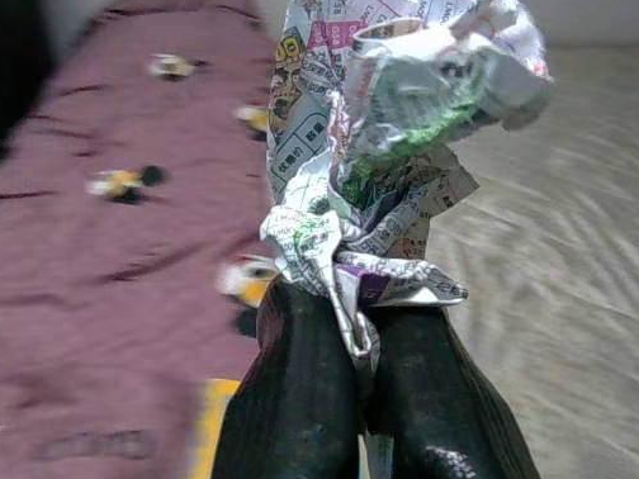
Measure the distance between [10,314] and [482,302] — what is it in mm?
550

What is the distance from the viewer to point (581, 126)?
1041 mm

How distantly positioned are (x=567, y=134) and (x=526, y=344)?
58.0cm

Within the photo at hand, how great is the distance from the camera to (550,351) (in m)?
0.58

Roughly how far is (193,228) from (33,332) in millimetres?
236

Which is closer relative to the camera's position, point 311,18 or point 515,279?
point 311,18

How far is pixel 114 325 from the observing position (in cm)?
56.0

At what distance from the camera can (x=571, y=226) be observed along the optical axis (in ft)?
2.55

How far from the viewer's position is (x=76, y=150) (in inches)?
34.83

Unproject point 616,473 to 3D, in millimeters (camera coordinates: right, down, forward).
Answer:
(267, 211, 466)

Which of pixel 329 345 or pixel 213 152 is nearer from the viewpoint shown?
pixel 329 345

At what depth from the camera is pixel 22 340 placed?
0.53m

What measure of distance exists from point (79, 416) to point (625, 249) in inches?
28.20

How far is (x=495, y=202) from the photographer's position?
0.82 metres

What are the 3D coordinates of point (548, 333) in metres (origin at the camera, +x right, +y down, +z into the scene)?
(0.264, 0.110, 0.602)

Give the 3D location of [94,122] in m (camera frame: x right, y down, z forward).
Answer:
(-0.417, -0.216, 0.949)

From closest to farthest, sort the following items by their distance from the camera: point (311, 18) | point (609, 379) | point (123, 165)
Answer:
point (311, 18) < point (609, 379) < point (123, 165)

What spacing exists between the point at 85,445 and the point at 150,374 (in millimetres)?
85

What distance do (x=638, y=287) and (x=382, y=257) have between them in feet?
2.35

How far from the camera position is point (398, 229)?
0.08 meters

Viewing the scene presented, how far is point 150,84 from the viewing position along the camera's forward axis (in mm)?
1078

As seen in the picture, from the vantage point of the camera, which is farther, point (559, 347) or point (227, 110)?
point (227, 110)

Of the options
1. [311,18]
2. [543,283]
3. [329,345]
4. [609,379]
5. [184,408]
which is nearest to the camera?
[329,345]
